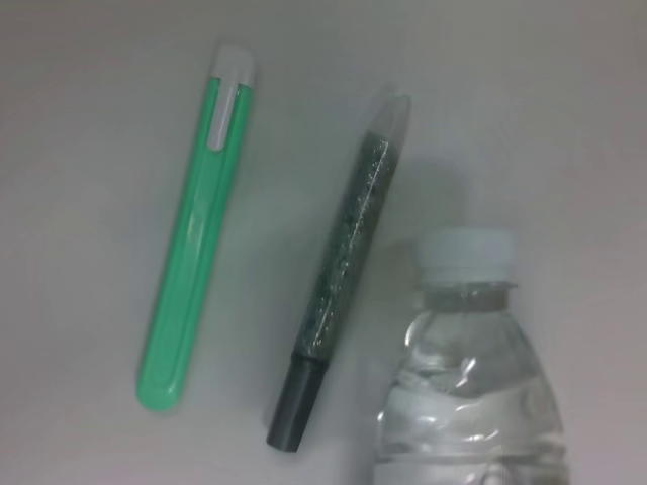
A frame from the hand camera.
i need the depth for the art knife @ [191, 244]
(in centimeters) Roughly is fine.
22

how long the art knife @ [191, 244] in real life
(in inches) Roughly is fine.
5

